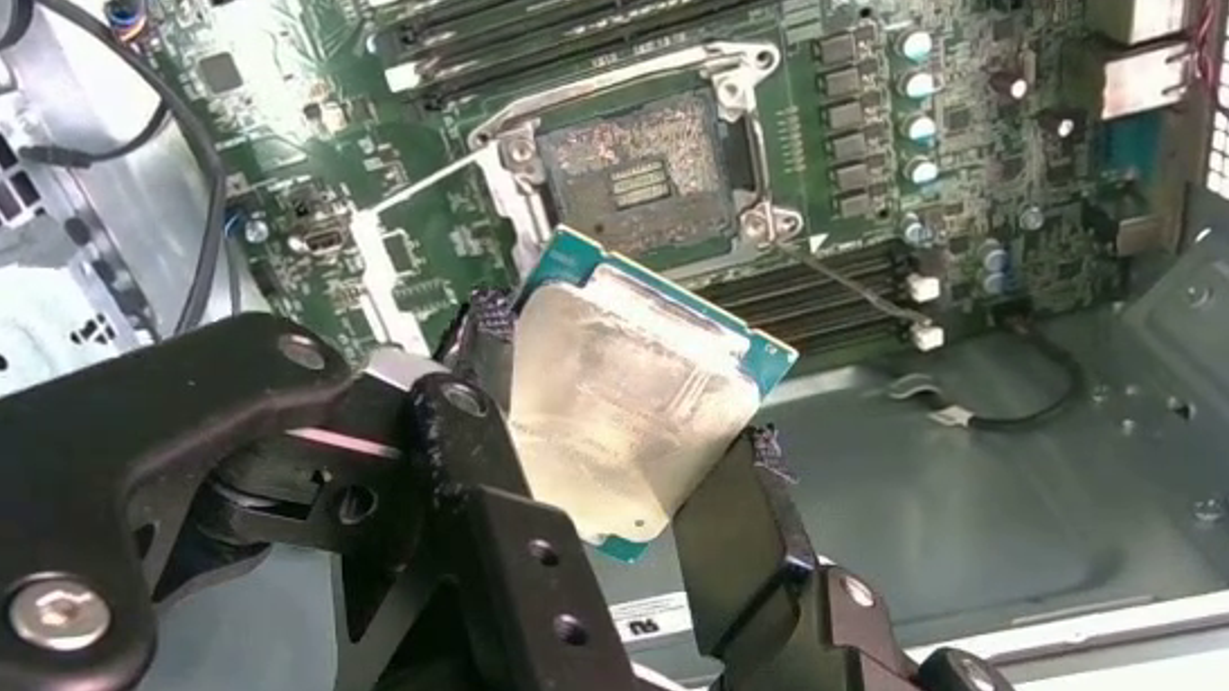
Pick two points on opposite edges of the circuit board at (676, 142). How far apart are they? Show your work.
Physical size ≈ 29.4 cm
Endpoints: (219, 142), (1106, 142)
Size in pixels = 1106 - 219 = 887 px
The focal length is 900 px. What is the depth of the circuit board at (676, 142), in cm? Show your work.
Distance = focal length × physical size / size in pixels = 900 × 29.4 / 887 = 29.8 cm
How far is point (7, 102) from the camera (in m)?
0.302
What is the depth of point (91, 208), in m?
0.326
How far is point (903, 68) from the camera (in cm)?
27.9
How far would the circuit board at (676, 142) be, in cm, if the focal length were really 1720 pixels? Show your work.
Distance = focal length × physical size / size in pixels = 1720 × 29.4 / 887 = 57.0 cm
